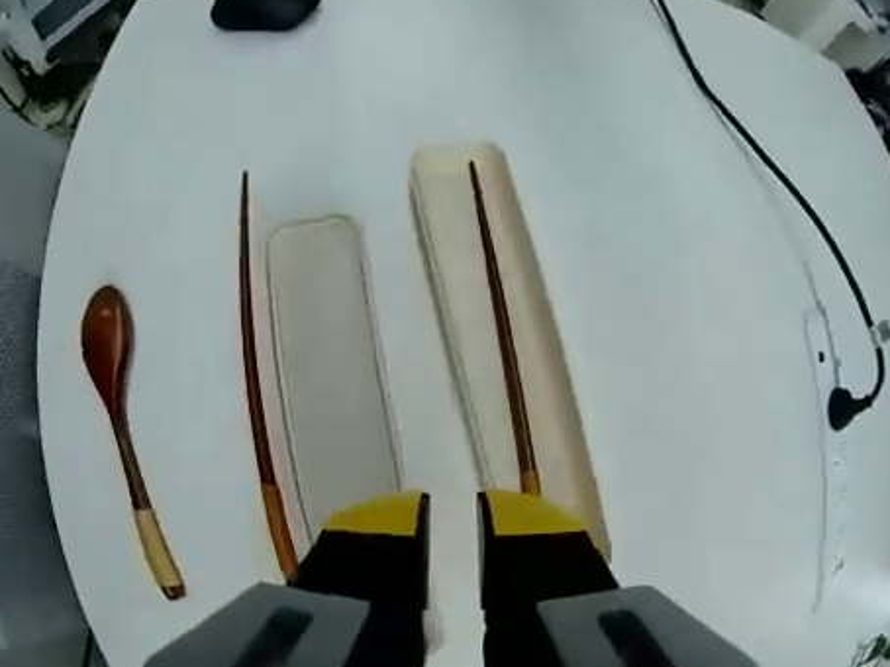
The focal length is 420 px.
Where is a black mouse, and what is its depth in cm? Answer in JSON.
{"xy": [267, 0], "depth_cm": 23.7}
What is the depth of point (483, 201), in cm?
22.4
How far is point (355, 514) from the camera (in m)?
0.092
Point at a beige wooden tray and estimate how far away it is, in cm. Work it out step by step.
Position in the image: (453, 271)
Edge pixels: (452, 369), (559, 343)
Size in the image = √((559 − 452)² + (369 − 343)²) = 110 px
Actual size ≈ 5.4 cm
Depth = focal length × actual size / size in the image = 420 × 5.4 / 110 = 20.6 cm
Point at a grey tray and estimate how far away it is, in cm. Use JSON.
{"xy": [336, 359], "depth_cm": 20.0}
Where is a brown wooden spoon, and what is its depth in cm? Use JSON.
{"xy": [120, 418], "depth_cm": 17.2}
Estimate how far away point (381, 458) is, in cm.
19.1
